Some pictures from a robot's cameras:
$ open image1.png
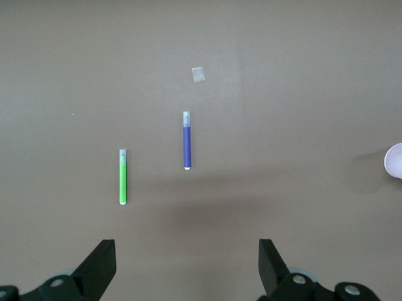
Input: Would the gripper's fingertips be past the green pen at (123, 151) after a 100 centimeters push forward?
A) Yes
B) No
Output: A
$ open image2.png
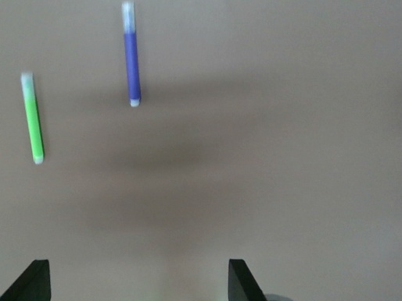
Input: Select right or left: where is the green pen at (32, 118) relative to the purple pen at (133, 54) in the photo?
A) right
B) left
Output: B
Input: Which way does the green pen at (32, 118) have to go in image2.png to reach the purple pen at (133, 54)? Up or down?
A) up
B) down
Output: A
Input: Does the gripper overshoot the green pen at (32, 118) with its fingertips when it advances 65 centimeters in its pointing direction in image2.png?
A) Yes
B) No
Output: A
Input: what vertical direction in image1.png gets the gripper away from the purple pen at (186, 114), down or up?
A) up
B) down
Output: B
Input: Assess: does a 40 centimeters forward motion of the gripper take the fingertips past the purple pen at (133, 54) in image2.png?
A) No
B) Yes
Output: B
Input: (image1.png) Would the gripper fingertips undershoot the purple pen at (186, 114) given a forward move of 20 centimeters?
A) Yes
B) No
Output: A
